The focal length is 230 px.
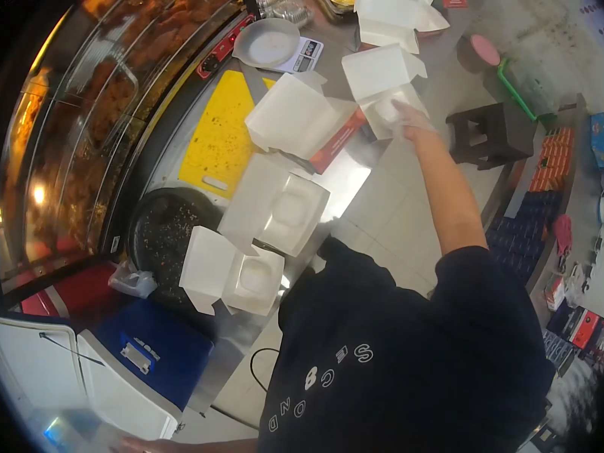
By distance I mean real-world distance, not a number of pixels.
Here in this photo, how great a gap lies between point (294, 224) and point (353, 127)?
0.281 meters

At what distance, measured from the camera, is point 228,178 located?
59.4 centimetres

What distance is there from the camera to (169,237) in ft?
1.991

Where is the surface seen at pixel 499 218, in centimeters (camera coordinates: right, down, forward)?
(132.8, -6.5, 114.7)

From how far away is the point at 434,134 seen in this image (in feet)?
1.253

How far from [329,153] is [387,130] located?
0.157 meters

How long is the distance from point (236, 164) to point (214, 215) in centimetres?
14.7

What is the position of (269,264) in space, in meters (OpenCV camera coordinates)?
(-0.088, 0.102, 0.623)

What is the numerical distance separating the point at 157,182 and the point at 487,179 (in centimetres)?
193.8

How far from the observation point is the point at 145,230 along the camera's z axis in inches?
23.72

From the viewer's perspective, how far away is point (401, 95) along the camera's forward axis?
540 millimetres

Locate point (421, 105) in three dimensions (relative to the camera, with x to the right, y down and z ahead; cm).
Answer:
(31.3, -33.3, 50.3)

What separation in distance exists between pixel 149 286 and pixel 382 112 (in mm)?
792

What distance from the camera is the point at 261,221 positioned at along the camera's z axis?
1.787 ft

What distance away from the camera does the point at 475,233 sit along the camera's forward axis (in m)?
0.272

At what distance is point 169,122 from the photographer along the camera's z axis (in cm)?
57.0

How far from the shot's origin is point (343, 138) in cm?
48.5

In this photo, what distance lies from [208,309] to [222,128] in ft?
1.562
